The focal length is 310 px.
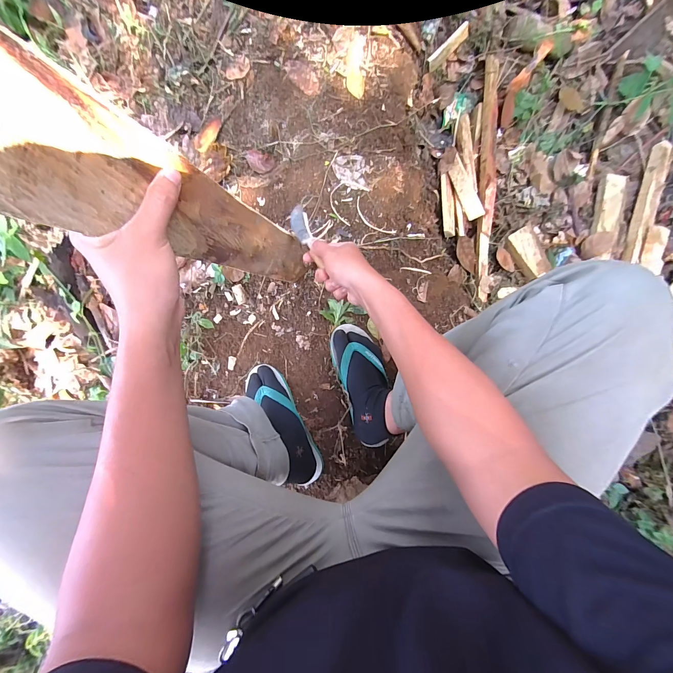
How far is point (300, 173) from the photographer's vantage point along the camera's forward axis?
72.8 cm

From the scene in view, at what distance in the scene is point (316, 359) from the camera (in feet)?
2.255

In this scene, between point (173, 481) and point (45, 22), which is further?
point (45, 22)

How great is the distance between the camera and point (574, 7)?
896 mm

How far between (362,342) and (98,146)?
0.520 m

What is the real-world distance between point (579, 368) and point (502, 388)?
7.0 cm

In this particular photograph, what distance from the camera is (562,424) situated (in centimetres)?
29.5

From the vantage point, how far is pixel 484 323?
1.231 ft

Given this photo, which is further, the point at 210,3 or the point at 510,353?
the point at 210,3

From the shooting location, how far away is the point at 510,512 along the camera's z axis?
0.231 m

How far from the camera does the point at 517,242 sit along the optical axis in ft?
2.856

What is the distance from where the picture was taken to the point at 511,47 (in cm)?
84.8

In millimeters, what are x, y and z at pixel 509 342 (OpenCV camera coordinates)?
(184, 6, 331)

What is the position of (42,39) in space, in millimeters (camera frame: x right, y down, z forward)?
(-716, -725, 756)

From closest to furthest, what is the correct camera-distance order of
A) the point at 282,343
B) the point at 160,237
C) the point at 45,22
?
the point at 160,237 → the point at 282,343 → the point at 45,22

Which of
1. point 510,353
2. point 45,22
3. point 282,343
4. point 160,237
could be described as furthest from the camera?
point 45,22

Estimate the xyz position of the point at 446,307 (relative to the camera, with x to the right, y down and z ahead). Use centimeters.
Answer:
(26.6, -7.0, 75.2)

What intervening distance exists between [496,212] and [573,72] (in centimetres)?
49.0

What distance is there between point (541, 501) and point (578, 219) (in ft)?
3.328

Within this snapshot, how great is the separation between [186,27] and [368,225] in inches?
25.22

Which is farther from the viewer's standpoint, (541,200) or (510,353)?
(541,200)

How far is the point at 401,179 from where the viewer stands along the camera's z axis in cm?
73.8

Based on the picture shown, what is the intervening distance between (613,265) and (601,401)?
0.128m
